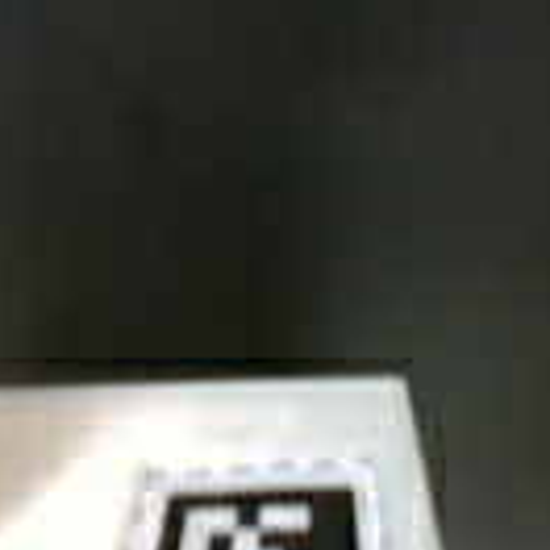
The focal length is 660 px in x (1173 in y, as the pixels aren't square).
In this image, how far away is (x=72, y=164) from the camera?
0.127 metres

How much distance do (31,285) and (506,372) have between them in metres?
0.095

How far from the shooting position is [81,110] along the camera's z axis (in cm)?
12.5

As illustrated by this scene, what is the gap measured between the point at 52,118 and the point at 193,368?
37 millimetres

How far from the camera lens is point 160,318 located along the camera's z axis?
132 millimetres

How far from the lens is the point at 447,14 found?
0.120 m

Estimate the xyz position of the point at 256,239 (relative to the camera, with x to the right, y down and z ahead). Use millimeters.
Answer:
(-4, -4, 128)

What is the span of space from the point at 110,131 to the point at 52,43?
0.013 m

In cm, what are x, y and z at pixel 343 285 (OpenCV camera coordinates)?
(1.4, 0.1, 13.0)

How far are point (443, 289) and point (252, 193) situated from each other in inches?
1.56

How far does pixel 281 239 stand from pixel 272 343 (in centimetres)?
1.2

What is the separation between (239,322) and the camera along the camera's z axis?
13.2 centimetres

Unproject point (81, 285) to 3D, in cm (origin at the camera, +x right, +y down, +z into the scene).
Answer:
(-3.8, 0.1, 13.1)

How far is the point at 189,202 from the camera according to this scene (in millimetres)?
127

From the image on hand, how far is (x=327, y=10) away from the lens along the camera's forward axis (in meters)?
0.120

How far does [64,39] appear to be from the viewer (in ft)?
0.402

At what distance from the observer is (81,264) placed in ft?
0.427

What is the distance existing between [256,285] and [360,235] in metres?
0.021
